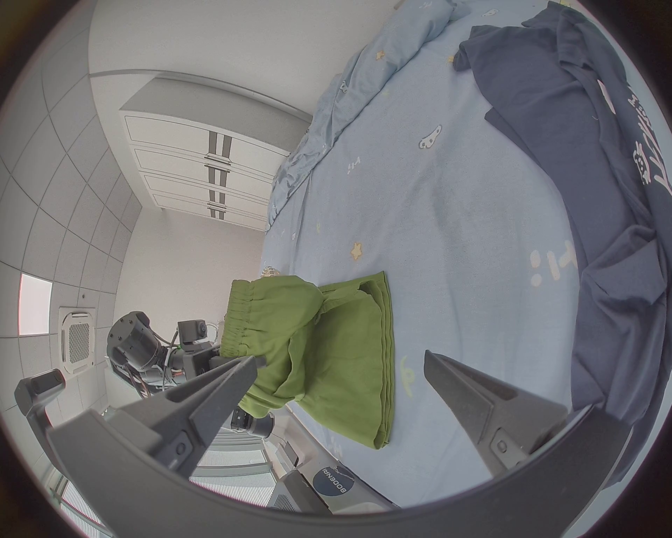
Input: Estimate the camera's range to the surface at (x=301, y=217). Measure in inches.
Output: 27.2 inches
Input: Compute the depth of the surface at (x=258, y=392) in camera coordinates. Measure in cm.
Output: 20.8 centimetres
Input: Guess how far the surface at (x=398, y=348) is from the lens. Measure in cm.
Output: 22.9 centimetres
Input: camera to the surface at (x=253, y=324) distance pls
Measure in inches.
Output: 8.5 inches
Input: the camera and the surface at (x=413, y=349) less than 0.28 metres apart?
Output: yes
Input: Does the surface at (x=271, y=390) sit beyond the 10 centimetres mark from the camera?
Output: yes
